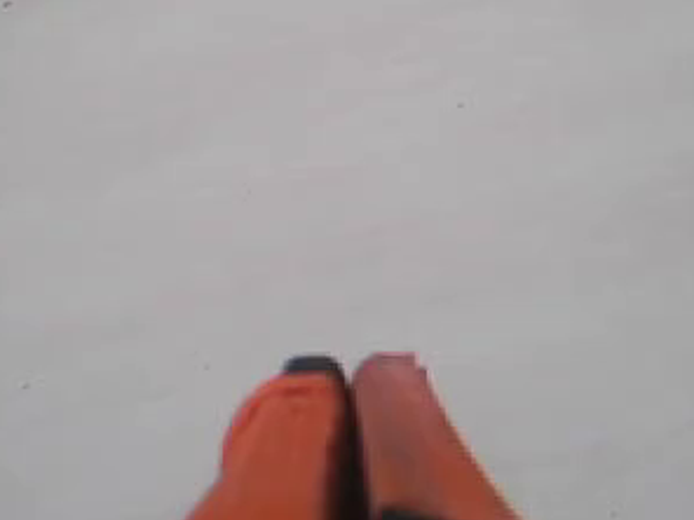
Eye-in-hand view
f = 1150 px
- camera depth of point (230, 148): 47.4 centimetres.
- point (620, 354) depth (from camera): 34.2 centimetres.
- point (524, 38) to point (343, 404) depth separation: 37.5 centimetres.
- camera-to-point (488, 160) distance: 42.5 centimetres.
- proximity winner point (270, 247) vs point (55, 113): Point (270, 247).
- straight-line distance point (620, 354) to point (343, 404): 25.1 centimetres.
